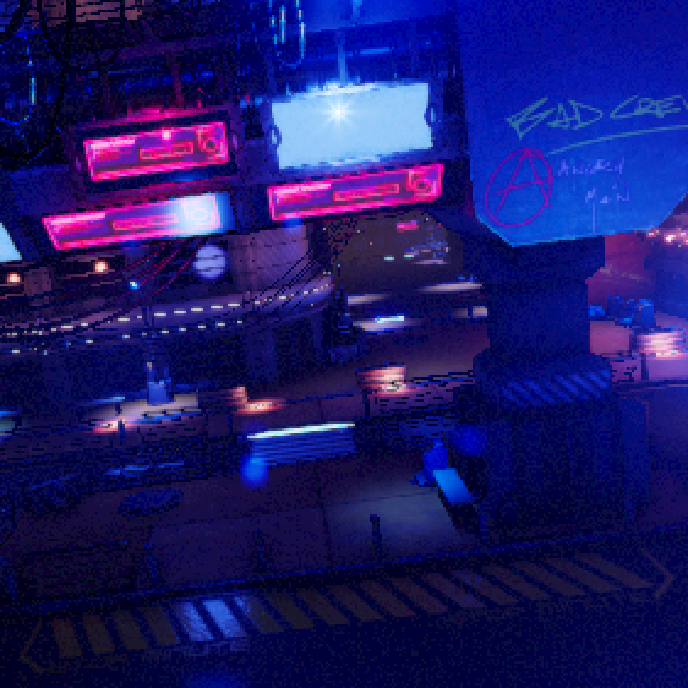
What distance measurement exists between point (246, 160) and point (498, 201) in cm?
542

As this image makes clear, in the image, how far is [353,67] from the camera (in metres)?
16.6

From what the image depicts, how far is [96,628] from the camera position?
58.9 ft

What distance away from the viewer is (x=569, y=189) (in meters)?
17.0

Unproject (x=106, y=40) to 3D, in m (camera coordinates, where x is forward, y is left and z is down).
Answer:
(15.69, 4.95, -6.28)

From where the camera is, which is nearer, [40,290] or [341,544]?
[341,544]

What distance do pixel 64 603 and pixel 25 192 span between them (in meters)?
9.96

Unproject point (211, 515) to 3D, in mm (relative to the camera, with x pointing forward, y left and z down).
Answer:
(23250, 4034, 5108)

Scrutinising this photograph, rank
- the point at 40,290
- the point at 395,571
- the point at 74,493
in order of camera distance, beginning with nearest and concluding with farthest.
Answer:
the point at 395,571 → the point at 74,493 → the point at 40,290

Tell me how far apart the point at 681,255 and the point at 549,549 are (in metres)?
27.2

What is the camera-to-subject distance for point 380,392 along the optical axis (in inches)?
1364

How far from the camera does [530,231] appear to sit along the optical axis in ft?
56.2

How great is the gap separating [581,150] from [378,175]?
4.26 m

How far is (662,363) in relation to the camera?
34315 mm

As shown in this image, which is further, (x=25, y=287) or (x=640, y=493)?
(x=25, y=287)

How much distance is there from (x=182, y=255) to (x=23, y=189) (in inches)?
835

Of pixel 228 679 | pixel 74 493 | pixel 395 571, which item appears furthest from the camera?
pixel 74 493

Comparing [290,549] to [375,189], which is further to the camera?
[290,549]

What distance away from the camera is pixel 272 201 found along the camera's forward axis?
17313 millimetres

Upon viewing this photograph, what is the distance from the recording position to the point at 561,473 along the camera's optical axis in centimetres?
2081

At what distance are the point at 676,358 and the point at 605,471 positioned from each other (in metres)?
15.9

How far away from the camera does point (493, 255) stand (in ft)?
66.1

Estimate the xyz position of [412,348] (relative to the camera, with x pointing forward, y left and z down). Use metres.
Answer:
(42.62, -3.50, 0.23)
